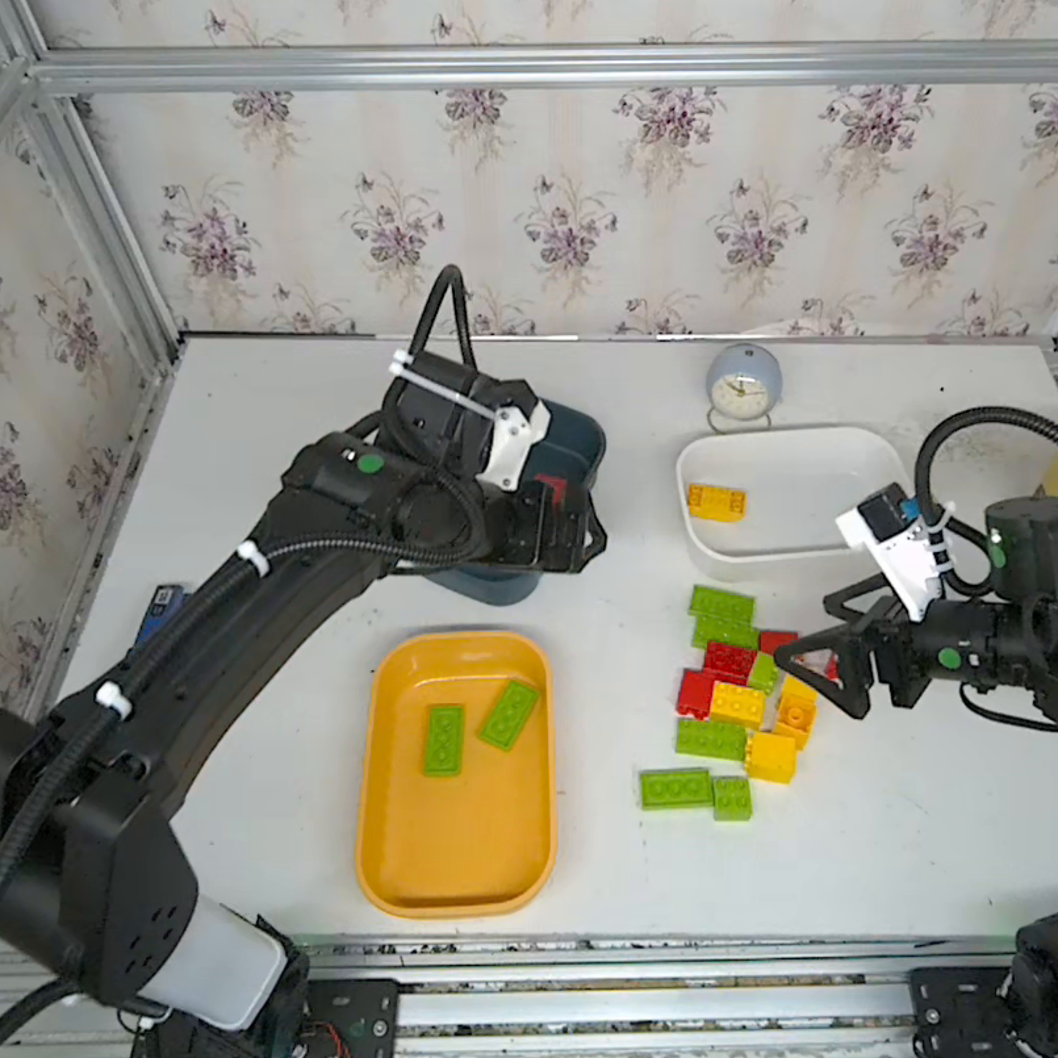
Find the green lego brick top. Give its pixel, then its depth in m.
(715, 617), 0.980 m
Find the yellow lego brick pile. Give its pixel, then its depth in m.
(770, 757), 0.865 m
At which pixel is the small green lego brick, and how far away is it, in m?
(735, 797), 0.852 m
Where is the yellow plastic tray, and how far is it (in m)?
(459, 737), 0.908 m
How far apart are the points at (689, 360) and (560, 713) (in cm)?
51.9
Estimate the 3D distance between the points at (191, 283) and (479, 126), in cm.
43.1
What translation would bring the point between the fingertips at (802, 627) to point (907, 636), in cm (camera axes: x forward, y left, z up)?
-8.8, -5.5, 1.1
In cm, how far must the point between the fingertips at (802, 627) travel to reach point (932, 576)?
11.9
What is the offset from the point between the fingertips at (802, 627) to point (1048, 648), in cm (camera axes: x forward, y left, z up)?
-15.9, -12.0, 1.8
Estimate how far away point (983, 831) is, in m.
0.850
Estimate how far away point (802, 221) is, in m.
1.184
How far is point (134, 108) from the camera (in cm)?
107.2
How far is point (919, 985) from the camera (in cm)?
76.3
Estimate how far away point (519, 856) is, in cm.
83.4
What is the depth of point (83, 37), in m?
1.013
